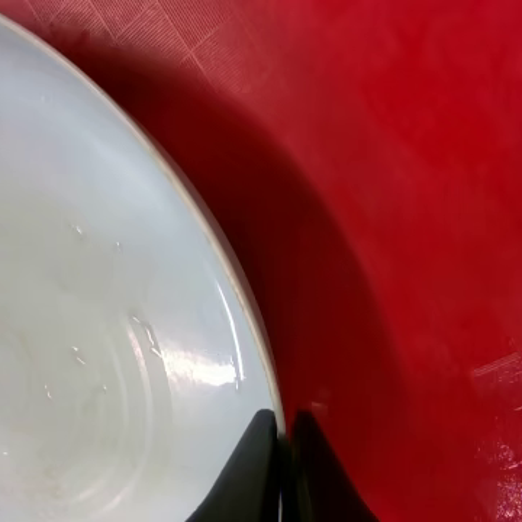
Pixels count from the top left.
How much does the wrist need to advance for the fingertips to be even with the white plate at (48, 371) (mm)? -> 26 millimetres
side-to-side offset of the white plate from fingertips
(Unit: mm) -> Left by 61 millimetres
